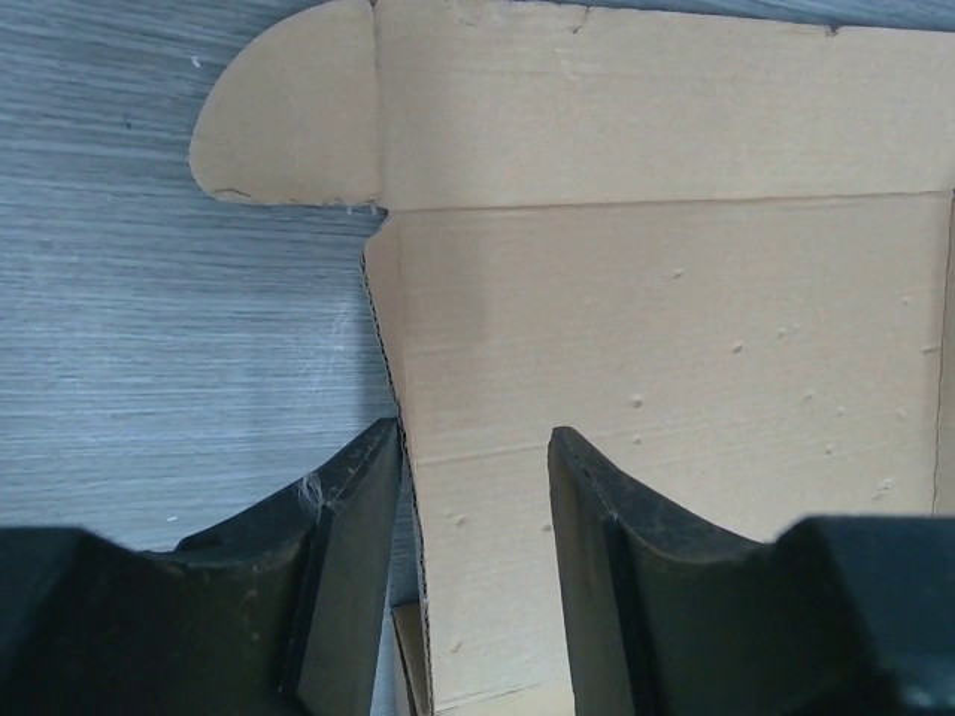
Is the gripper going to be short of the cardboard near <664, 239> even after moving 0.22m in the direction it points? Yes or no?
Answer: no
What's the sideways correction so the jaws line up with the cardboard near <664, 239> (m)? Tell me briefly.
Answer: Should be 0.070m right.
